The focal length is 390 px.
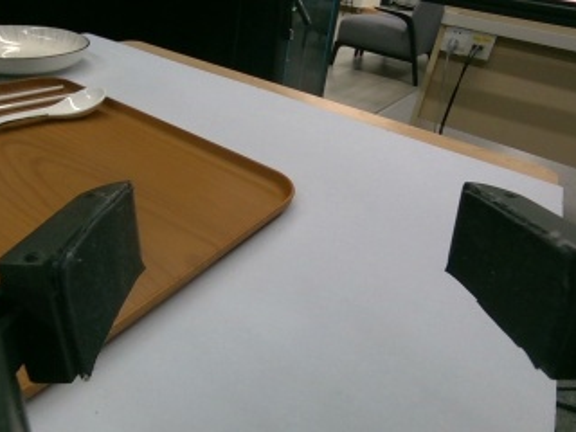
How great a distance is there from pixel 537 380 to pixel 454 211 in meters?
0.166

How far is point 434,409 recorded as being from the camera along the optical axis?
0.638 feet

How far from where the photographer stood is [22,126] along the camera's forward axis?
37.8 centimetres

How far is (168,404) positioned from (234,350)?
43 millimetres

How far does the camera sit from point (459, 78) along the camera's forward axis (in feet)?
4.931

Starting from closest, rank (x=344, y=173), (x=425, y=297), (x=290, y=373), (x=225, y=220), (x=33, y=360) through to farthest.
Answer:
(x=33, y=360), (x=290, y=373), (x=425, y=297), (x=225, y=220), (x=344, y=173)

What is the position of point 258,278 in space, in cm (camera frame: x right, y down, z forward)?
(-1.9, 4.0, 25.5)

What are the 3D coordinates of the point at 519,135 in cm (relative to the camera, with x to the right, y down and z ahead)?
(86.8, -30.1, 149.2)

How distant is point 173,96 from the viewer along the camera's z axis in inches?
19.99

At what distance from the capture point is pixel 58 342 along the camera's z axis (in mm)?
68

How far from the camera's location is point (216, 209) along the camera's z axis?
306 mm

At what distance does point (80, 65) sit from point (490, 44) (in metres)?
1.374

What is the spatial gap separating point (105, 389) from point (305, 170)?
262 millimetres

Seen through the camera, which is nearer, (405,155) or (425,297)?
(425,297)

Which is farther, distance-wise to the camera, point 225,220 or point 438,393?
point 225,220

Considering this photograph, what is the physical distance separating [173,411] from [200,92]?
440 millimetres

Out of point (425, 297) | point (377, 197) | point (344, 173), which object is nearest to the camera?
point (425, 297)

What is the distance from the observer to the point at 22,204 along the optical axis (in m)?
0.280

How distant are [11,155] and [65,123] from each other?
0.250ft

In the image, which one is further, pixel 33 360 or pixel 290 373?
pixel 290 373

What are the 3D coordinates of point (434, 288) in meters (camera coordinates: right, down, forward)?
(0.099, 0.049, 0.267)

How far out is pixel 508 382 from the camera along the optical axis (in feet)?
0.700

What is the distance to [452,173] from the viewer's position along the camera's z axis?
1.371 ft
